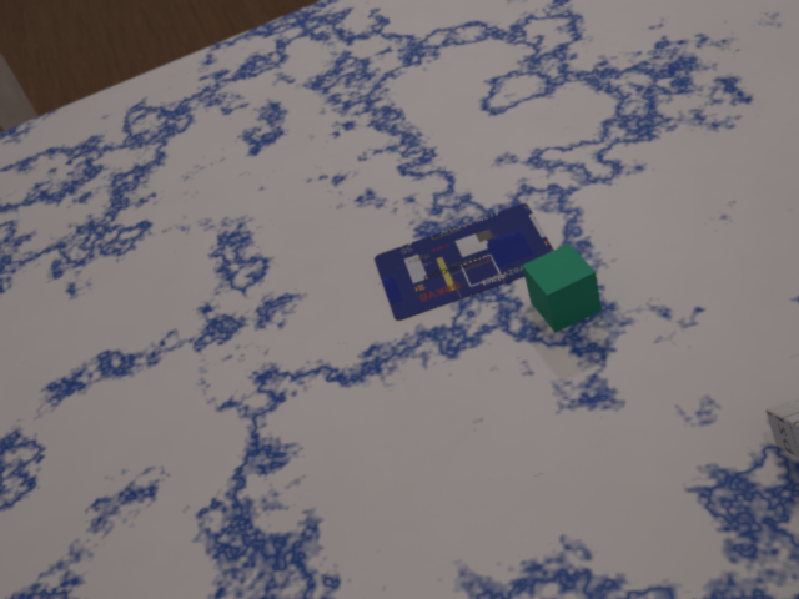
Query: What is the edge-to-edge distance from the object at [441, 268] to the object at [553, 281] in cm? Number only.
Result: 1.6
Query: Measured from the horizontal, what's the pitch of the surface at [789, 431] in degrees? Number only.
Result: 90
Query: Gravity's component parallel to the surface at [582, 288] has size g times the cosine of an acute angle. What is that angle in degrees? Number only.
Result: 0
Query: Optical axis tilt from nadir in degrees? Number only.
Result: 49
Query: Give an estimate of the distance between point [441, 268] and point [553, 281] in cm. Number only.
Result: 7.8
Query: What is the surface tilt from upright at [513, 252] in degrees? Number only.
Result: 90
